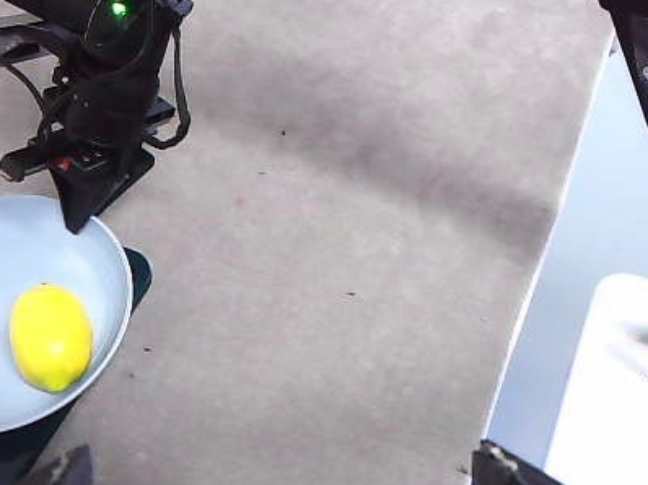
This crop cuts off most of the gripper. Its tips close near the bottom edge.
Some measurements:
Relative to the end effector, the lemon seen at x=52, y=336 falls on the left.
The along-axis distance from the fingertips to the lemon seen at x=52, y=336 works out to 35.7 centimeters.
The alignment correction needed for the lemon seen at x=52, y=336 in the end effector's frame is 15.9 centimeters left and 11.7 centimeters down.
